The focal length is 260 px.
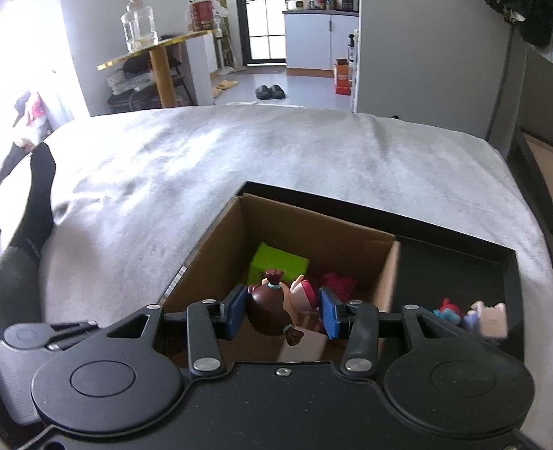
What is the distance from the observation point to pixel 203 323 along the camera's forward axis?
0.078m

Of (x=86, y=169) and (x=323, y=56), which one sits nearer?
(x=86, y=169)

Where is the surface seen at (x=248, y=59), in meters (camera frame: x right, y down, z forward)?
(-0.452, -2.219, 2.830)

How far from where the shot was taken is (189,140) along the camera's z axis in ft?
1.898

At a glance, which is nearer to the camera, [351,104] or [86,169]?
[86,169]

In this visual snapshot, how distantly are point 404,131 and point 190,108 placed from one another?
2.105ft

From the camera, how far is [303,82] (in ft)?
7.351

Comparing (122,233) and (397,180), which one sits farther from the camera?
(397,180)

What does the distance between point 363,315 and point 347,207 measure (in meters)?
0.260

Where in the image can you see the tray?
[460, 263]

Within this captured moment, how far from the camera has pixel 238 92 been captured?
7.097 feet

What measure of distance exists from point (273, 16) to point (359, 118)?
9.471 feet

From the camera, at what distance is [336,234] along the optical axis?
226 mm

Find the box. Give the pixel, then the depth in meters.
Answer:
(321, 235), 0.234 meters

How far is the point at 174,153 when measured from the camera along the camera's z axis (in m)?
0.537

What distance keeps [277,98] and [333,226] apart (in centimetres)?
202.1

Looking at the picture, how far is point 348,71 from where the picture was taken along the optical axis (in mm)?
1784

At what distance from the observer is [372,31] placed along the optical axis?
3.481ft

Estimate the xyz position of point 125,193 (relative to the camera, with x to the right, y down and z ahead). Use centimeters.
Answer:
(-31.2, -6.9, 44.0)

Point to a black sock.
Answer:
[33,207]
